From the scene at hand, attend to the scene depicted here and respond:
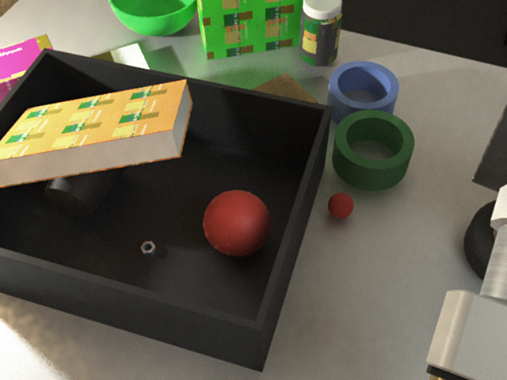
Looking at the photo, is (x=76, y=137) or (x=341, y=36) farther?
(x=341, y=36)

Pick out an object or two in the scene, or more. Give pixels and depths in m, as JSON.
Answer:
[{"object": "jar", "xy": [320, 31], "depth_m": 0.840}]

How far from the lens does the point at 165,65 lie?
35.98 inches

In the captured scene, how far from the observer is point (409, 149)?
73.5cm

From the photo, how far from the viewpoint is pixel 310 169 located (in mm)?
628

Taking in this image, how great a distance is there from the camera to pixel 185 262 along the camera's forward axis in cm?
69.5

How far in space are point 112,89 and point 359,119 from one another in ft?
1.13

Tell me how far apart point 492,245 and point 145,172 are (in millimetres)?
458

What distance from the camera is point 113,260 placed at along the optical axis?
2.294ft

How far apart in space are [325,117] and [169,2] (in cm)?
46.8

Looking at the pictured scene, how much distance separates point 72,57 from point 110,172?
0.563 feet

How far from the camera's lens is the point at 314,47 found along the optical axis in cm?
86.7

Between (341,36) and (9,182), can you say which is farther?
(341,36)

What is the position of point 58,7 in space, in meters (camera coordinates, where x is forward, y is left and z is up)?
(1.012, 0.353, 0.330)

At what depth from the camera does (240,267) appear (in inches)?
27.13

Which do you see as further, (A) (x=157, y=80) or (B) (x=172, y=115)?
(A) (x=157, y=80)

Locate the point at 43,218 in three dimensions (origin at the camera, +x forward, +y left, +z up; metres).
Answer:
(0.738, 0.276, -0.038)

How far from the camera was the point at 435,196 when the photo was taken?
748 millimetres
